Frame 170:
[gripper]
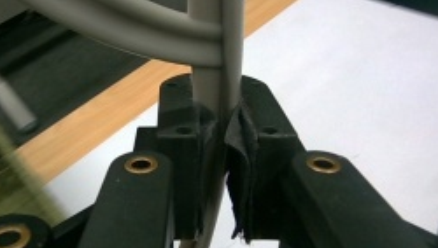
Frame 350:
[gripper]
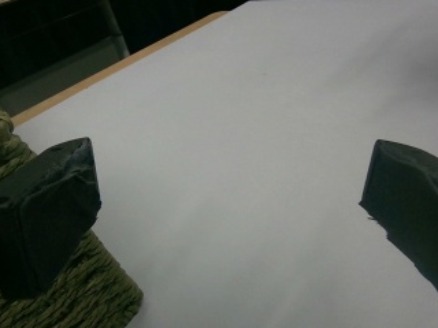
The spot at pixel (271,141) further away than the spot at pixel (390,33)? no
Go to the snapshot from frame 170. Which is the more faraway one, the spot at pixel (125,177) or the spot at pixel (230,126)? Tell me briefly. I think the spot at pixel (230,126).
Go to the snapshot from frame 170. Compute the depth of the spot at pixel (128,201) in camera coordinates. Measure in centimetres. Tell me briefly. 6.5 centimeters.
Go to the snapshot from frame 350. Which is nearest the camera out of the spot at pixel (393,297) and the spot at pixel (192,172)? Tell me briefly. The closer one is the spot at pixel (393,297).
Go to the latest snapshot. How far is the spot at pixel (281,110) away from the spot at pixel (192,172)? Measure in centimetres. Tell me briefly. approx 11.1 centimeters
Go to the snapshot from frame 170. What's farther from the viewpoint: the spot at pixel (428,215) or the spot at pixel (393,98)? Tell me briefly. The spot at pixel (393,98), by depth.
